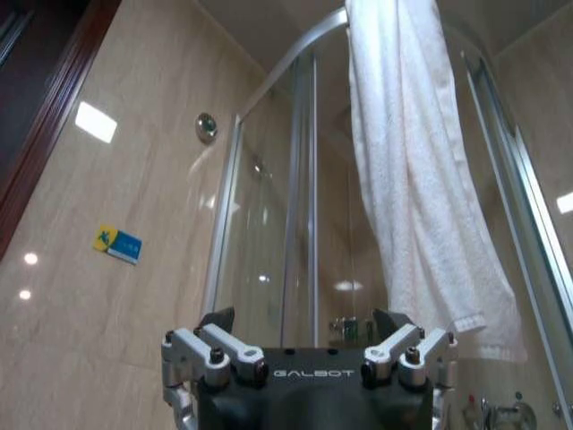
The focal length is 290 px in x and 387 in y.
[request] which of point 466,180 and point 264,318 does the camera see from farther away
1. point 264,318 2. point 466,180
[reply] 1. point 264,318
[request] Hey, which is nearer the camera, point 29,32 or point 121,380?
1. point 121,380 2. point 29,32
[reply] 1. point 121,380
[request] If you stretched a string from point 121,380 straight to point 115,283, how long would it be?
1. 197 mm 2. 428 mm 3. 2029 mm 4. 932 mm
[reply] 1. 197 mm
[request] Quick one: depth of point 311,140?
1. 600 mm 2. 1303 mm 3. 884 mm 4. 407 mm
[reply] 3. 884 mm
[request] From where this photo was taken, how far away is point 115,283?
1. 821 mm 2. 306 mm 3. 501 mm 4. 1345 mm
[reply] 1. 821 mm
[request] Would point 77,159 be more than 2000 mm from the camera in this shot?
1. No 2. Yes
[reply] 1. No
